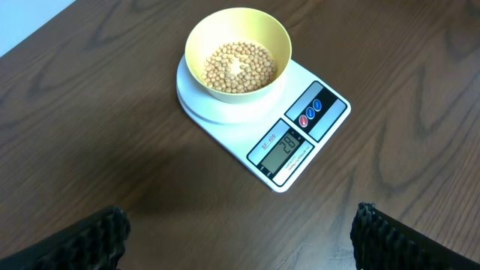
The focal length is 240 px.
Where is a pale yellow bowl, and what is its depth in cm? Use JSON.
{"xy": [238, 23], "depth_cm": 30.2}
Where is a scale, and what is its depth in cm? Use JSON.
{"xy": [274, 130], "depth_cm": 30.0}
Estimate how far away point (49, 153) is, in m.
0.327
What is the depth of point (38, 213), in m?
0.299
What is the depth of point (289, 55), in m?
0.264
